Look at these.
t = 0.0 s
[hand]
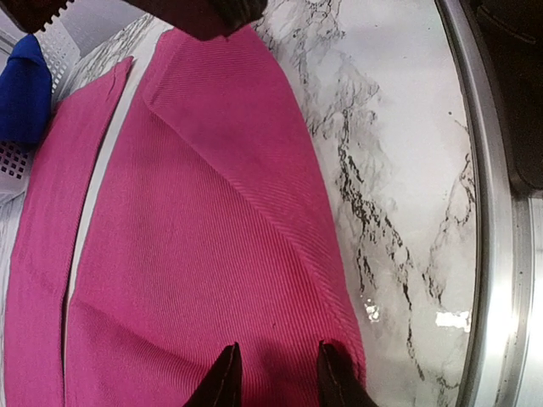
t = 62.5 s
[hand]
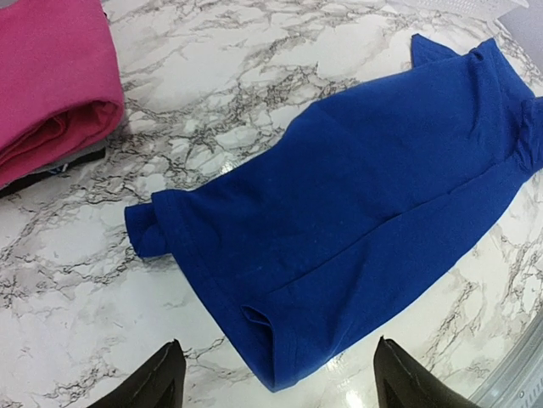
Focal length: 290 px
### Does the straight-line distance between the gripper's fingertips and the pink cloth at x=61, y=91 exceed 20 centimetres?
Yep

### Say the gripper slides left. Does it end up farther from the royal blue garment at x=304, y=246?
Yep

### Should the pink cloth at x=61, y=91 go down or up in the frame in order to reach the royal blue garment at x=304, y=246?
Down

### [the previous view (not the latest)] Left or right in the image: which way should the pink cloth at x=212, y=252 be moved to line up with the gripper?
Right

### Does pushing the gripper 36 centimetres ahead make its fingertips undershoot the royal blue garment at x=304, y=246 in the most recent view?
Nope

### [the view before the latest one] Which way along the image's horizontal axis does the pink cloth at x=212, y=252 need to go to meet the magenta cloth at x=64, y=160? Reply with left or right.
Left

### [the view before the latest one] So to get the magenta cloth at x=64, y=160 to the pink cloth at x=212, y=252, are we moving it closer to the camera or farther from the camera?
Closer

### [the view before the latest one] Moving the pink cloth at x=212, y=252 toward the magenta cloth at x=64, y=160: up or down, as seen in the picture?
Up

